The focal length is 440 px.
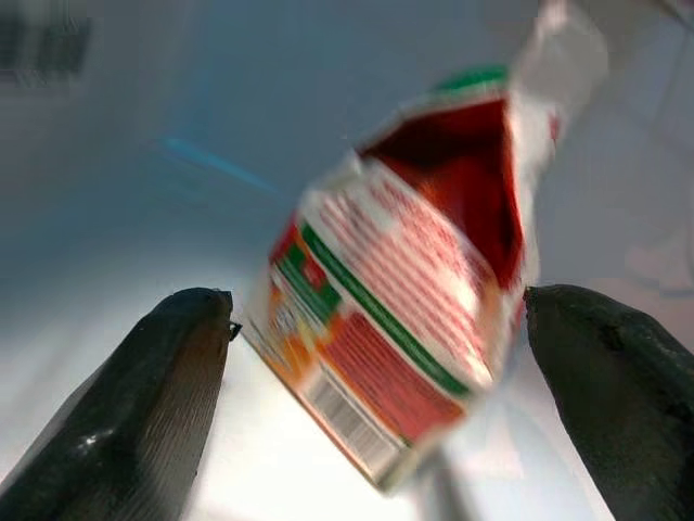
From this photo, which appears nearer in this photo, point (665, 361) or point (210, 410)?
point (665, 361)

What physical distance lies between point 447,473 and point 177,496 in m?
0.095

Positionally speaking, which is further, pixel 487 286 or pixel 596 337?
pixel 487 286

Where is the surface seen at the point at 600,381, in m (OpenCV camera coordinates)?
(0.043, 0.021, 0.075)

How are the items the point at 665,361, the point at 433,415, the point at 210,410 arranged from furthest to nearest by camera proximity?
the point at 433,415 → the point at 210,410 → the point at 665,361

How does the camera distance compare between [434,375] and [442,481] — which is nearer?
[434,375]

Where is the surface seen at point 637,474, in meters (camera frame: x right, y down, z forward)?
(0.044, 0.033, 0.068)

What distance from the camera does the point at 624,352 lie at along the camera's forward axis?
69 mm

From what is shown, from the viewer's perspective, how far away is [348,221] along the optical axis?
0.110 metres

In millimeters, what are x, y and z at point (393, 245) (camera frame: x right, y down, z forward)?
(11, -3, 107)

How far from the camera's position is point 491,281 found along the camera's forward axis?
10.4 cm

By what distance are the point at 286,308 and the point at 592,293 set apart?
0.075 meters

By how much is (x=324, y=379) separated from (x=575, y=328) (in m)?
0.068

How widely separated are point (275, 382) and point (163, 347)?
7.3 centimetres

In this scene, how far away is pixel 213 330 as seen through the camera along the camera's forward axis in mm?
84

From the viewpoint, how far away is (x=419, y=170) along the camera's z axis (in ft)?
0.350

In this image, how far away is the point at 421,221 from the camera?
0.105 meters

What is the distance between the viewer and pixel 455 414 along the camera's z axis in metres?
0.110

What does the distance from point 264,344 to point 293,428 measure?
0.026m

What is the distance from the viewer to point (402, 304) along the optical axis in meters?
0.106

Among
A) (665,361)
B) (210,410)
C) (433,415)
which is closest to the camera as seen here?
(665,361)

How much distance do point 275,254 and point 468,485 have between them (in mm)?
95

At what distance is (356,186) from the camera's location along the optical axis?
0.109 meters
